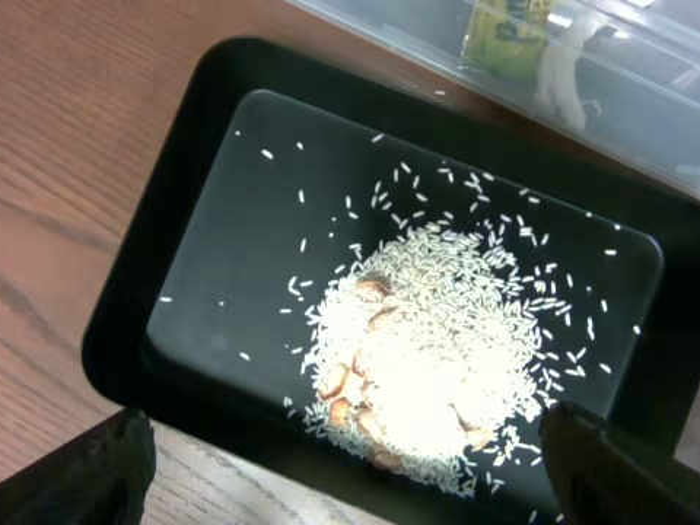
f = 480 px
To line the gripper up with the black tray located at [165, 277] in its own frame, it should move 9.8 centimetres to the left and 5.0 centimetres down.
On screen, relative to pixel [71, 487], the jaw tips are higher.
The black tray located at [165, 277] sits 19.5 centimetres from the gripper's fingertips.
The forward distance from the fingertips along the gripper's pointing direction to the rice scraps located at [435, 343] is 13.6 centimetres.
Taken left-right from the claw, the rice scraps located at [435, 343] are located 4.9 centimetres to the right.
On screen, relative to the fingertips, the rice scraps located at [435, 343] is higher.
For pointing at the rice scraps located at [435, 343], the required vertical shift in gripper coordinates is down.
